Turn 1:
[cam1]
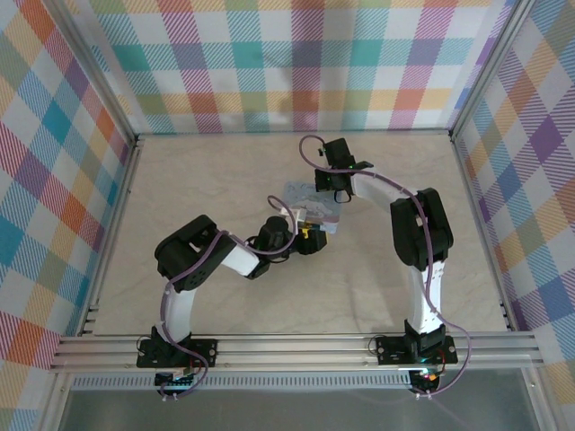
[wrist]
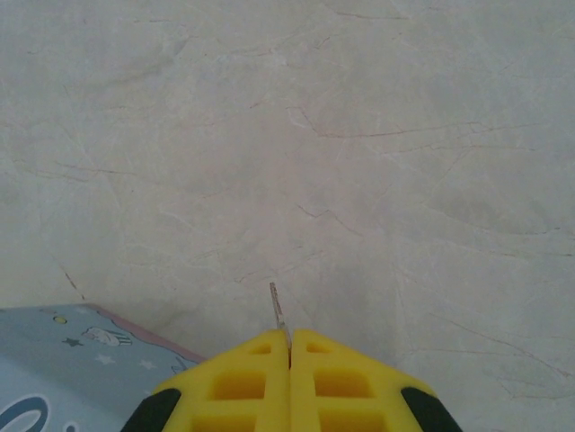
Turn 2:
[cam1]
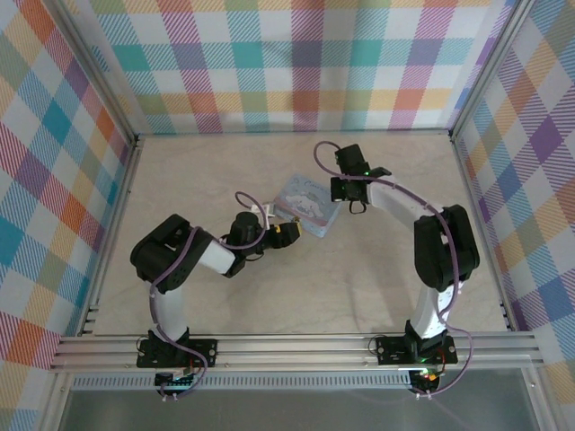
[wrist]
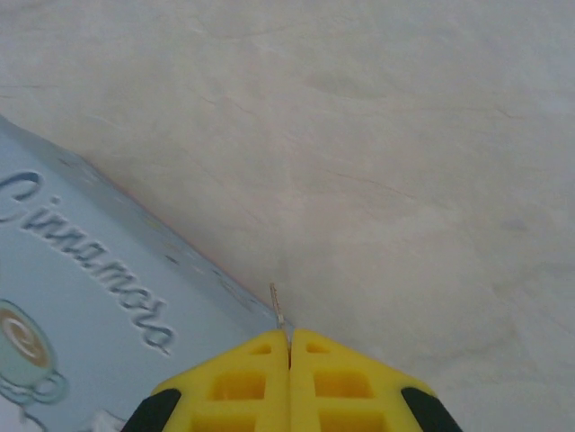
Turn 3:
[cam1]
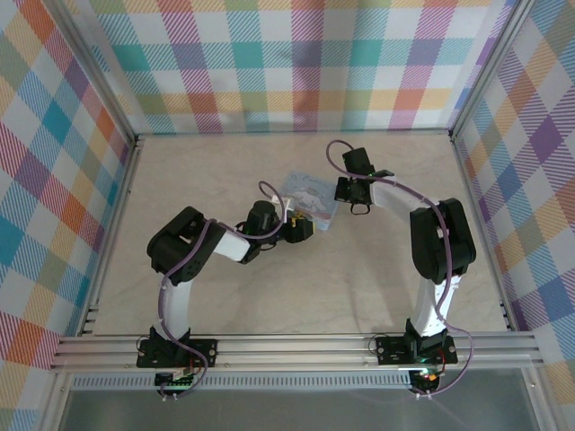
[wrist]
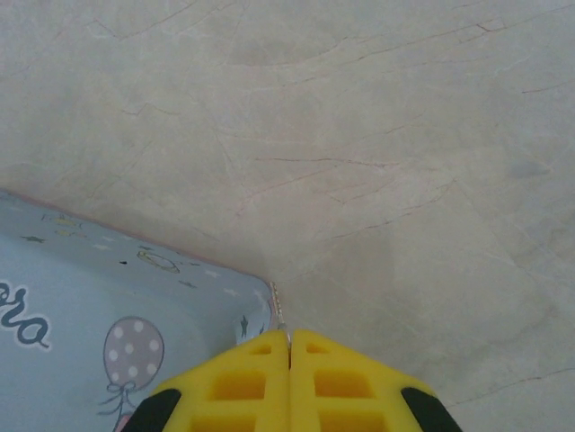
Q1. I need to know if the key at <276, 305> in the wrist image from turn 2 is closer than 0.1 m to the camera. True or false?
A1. false

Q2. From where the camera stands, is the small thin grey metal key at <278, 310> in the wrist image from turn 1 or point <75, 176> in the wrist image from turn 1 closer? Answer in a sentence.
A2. Between the small thin grey metal key at <278, 310> in the wrist image from turn 1 and point <75, 176> in the wrist image from turn 1, the one more in the foreground is the small thin grey metal key at <278, 310> in the wrist image from turn 1.

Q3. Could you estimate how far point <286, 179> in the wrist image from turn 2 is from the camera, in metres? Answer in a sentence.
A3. Point <286, 179> in the wrist image from turn 2 lies at roughly 0.190 m from the camera.

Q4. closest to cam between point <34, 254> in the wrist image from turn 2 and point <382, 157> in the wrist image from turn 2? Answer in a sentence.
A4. Of the two, point <34, 254> in the wrist image from turn 2 and point <382, 157> in the wrist image from turn 2, the one nearest the camera is point <34, 254> in the wrist image from turn 2.

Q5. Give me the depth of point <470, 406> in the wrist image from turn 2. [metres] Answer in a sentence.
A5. From where the picture was taken, point <470, 406> in the wrist image from turn 2 is about 0.170 m away.

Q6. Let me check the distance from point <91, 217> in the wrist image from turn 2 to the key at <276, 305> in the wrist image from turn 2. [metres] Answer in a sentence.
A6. The Euclidean distance from point <91, 217> in the wrist image from turn 2 to the key at <276, 305> in the wrist image from turn 2 measures 0.095 m.

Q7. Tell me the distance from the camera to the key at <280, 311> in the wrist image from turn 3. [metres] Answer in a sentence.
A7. In camera coordinates, the key at <280, 311> in the wrist image from turn 3 has a depth of 0.150 m.

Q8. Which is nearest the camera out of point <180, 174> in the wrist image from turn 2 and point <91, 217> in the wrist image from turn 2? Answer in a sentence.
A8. Of point <180, 174> in the wrist image from turn 2 and point <91, 217> in the wrist image from turn 2, nearest the camera position is point <91, 217> in the wrist image from turn 2.

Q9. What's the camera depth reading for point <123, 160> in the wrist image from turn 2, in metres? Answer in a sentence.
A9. Point <123, 160> in the wrist image from turn 2 is at a depth of 0.197 m.

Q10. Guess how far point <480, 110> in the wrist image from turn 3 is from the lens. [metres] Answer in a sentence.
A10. Judging by eye, point <480, 110> in the wrist image from turn 3 is 0.140 m from the camera.

